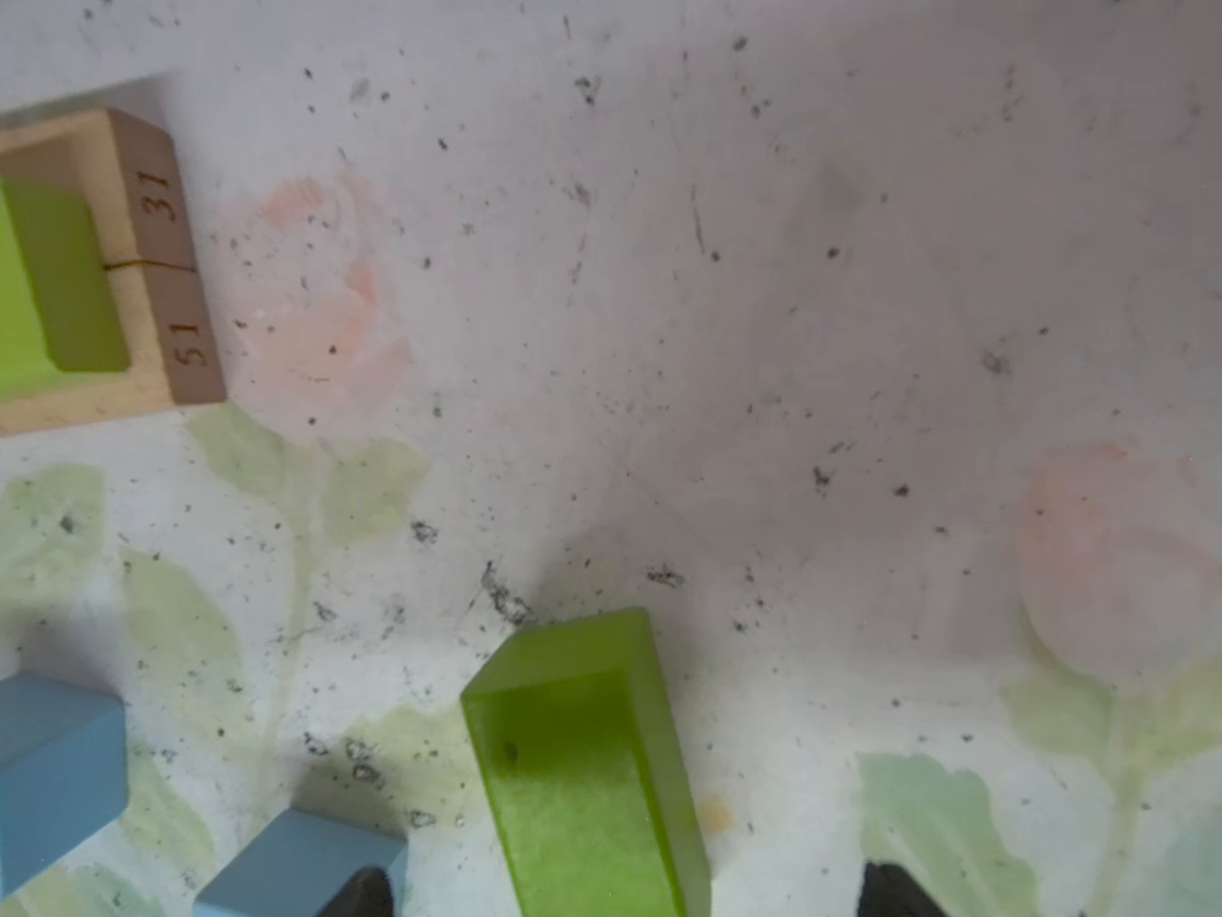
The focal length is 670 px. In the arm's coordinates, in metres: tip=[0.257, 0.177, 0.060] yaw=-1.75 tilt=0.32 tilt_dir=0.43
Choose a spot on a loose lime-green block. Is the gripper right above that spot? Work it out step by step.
Loose lime-green block: at (589, 822)
Spot straight below the gripper: (639, 824)
Error right in the image ≈ -0.008 m
Error up in the image ≈ 0.000 m
Image right, in the arm's axes = (cos(yaw), sin(yaw)) = (cos(-1.75), sin(-1.75)) = (-0.178, -0.984)
Image up, in the arm's axes = (-sin(yaw), cos(yaw)) = (0.984, -0.178)
Move = error right · image right + error up · image up = -0.008 · (-0.178, -0.984) + 0.000 · (0.984, -0.178) = (0.001, 0.008) m
New position = tip + move = (0.257, 0.177) + (0.001, 0.008) = (0.258, 0.185) m
Distance to move = √(0.001² + 0.008²) = 0.008 m
Lined up (within 0.02 m)? 0.008 < 0.02, so yes
